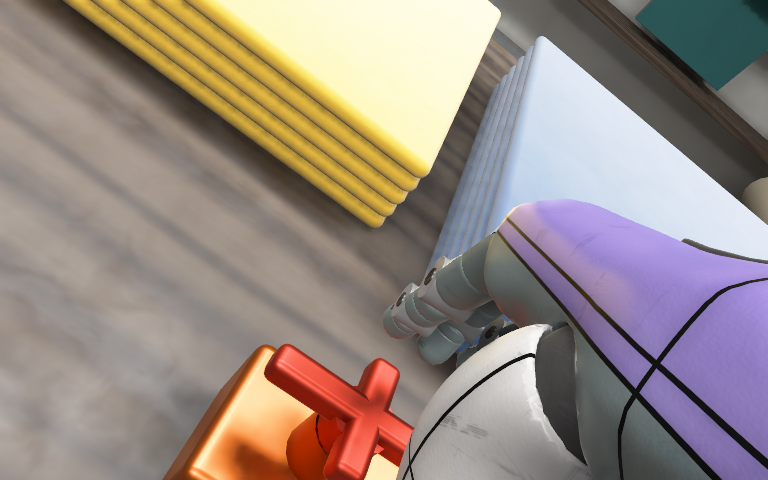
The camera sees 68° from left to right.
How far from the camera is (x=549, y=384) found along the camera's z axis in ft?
0.278

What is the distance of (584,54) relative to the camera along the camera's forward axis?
10.856 ft

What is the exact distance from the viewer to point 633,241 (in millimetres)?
94

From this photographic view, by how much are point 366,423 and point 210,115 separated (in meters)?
0.301

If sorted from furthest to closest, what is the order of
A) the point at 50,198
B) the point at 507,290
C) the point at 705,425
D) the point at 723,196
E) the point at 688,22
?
the point at 688,22, the point at 723,196, the point at 50,198, the point at 507,290, the point at 705,425

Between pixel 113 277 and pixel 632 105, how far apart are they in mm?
3582

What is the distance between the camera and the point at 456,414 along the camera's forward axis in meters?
0.091

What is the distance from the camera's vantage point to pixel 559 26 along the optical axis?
10.694 ft

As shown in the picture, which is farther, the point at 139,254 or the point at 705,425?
the point at 139,254

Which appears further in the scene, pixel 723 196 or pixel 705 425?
pixel 723 196

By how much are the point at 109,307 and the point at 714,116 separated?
336.9cm

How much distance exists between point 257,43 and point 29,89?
0.478 ft

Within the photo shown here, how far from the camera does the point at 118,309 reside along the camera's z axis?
1.011 ft

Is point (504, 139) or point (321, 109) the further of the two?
point (504, 139)

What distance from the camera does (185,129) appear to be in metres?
0.414

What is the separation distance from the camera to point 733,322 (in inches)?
2.50

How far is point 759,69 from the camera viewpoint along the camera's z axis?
10.163 ft

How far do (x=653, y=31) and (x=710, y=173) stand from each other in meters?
1.057

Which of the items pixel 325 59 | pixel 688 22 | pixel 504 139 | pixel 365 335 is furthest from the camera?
pixel 688 22

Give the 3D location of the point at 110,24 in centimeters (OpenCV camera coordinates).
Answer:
(-20.0, -15.7, 41.6)

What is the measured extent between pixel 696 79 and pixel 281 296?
347.3 centimetres

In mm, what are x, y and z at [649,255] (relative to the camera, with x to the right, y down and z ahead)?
(40, 2, 86)

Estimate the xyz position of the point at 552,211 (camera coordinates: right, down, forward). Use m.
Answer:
(0.035, -0.006, 0.120)
